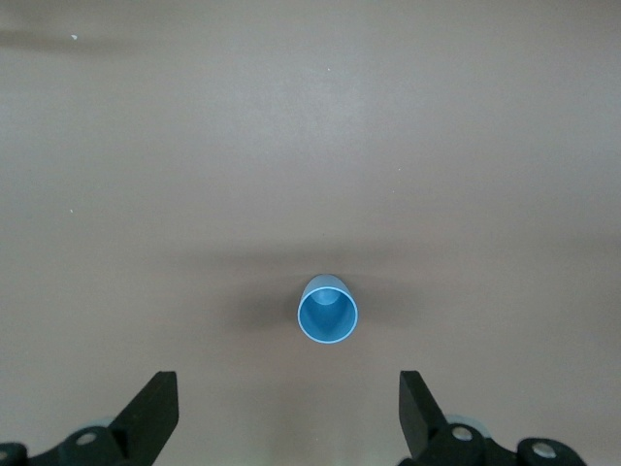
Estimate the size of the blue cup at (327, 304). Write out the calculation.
Actual span ≈ 9.8 cm
Endpoints: (327, 275), (327, 343)
Apparent span = 343 - 275 = 68 px
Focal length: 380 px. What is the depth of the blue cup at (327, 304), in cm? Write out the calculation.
Depth = focal length × actual span / apparent span = 380 × 9.8 / 68 = 54.8 cm
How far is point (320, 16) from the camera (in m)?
0.510
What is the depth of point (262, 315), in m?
0.598
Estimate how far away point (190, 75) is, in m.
0.524
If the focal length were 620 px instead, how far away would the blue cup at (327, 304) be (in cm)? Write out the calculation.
Depth = focal length × actual span / apparent span = 620 × 9.8 / 68 = 89.4 cm
